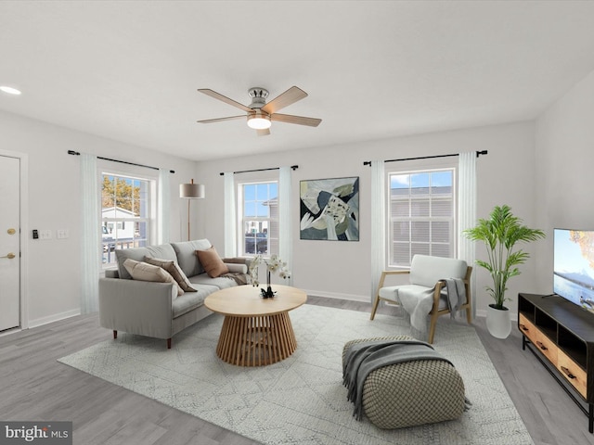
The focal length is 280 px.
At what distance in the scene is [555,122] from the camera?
10.0ft

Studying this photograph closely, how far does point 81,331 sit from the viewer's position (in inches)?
131

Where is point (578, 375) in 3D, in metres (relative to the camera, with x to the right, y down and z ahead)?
(1.85, 1.01, 1.86)

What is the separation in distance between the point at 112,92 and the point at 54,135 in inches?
66.4

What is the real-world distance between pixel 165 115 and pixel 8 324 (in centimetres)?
304

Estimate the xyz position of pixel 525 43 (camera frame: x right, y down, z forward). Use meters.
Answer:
(1.63, -1.28, 2.01)

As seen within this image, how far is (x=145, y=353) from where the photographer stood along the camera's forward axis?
9.00ft

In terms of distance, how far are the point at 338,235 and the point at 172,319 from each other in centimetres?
280

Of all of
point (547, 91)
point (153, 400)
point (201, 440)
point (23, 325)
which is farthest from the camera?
point (23, 325)

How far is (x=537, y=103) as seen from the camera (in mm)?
3062

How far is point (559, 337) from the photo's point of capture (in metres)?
2.14

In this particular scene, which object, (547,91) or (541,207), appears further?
(541,207)

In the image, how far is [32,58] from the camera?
2.18 meters

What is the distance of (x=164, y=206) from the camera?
5.16 meters

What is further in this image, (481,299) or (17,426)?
(481,299)

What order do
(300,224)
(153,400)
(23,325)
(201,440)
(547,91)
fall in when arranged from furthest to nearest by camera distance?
(300,224) → (23,325) → (547,91) → (153,400) → (201,440)

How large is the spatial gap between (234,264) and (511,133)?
4246 mm

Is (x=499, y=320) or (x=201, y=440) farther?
(x=499, y=320)

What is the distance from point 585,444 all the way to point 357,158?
3801mm

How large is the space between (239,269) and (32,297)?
2.53 metres

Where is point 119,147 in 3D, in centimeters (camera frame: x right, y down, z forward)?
(-282, -119, 449)

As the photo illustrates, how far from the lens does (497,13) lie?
173 cm

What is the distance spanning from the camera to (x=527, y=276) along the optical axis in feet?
12.0
